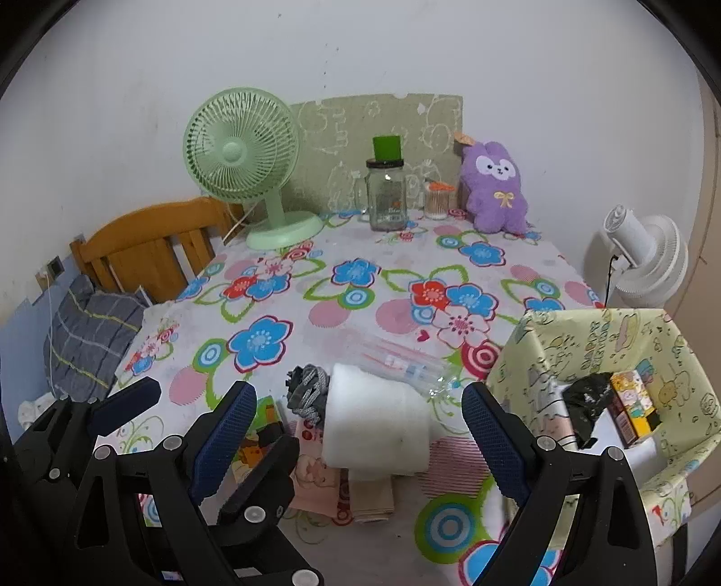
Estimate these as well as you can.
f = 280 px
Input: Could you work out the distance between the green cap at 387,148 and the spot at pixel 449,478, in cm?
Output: roughly 49.2 cm
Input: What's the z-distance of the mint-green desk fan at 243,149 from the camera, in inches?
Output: roughly 14.3 in
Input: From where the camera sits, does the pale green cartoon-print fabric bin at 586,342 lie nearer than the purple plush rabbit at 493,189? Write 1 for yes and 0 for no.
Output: 1
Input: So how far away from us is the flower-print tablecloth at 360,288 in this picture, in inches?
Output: roughly 15.1 in
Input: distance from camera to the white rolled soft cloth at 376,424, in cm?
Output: roughly 17.1 cm
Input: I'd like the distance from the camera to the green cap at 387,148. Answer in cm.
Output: roughly 43.7 cm
